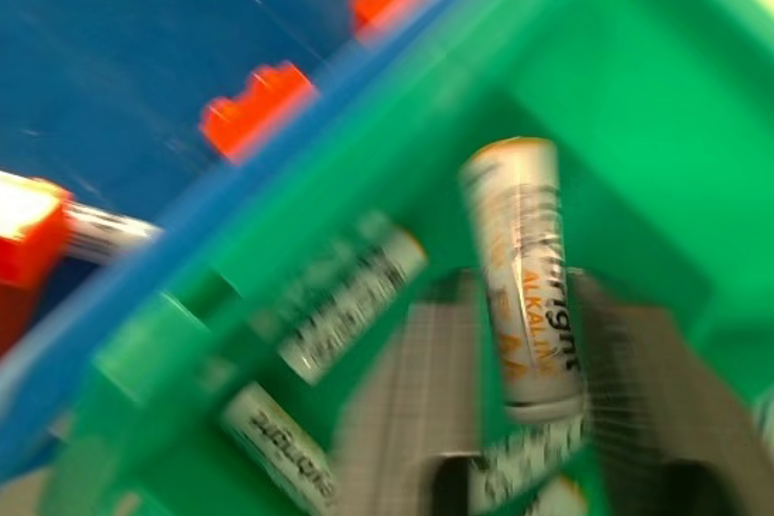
The estimate for the length of the battery near (510, 180) is 5 cm.
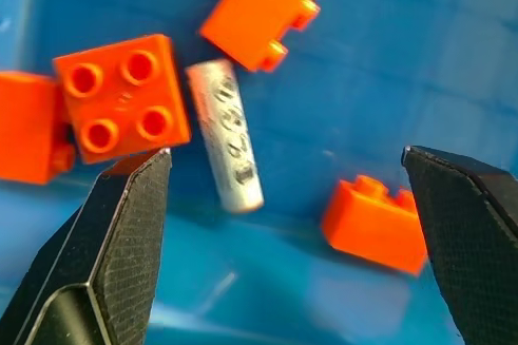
The estimate for the length of the silver-white battery is 5 cm.
